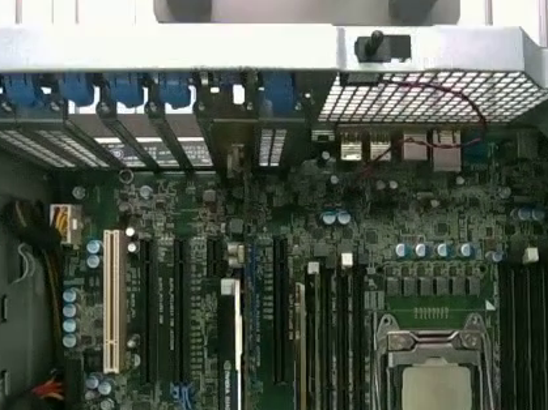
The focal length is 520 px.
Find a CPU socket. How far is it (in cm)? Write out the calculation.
Location: (437, 397)
Opposite edges: (375, 395), (492, 394)
Size in pixels = √((492 − 375)² + (395 − 394)²) = 117 px
True size ≈ 7.4 cm
Distance = focal length × true size / size in pixels = 520 × 7.4 / 117 = 32.9 cm
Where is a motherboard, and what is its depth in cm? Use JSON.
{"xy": [444, 274], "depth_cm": 32.9}
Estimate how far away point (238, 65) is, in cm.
17.7
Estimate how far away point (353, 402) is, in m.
0.322
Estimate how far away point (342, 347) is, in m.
0.324
